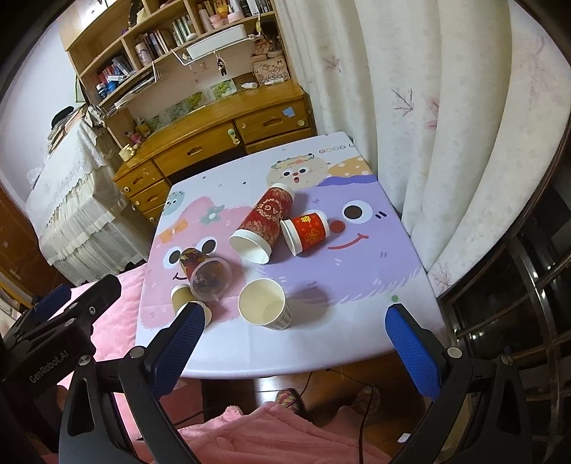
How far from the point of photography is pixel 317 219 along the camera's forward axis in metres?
0.428

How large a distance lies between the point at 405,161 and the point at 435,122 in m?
0.143

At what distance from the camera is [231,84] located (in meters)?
1.276

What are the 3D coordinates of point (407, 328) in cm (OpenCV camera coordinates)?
(5.3, 3.9, 8.7)

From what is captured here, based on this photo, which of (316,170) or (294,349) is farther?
(316,170)

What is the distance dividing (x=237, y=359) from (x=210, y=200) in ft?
1.623

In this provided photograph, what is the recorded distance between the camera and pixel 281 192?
0.489m

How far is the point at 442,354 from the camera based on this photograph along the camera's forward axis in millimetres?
65

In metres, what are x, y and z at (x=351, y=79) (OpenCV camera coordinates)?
(0.147, -0.416, 0.420)

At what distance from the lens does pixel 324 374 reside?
2.995 ft

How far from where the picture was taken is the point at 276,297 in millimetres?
378

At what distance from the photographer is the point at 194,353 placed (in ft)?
1.268

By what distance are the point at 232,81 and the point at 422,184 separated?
161.8cm

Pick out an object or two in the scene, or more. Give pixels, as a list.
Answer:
- brown cup (185,300)

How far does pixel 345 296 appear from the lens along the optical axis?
389 mm

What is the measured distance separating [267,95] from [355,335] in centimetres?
122.6

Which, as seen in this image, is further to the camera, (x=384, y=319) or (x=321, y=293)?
(x=321, y=293)
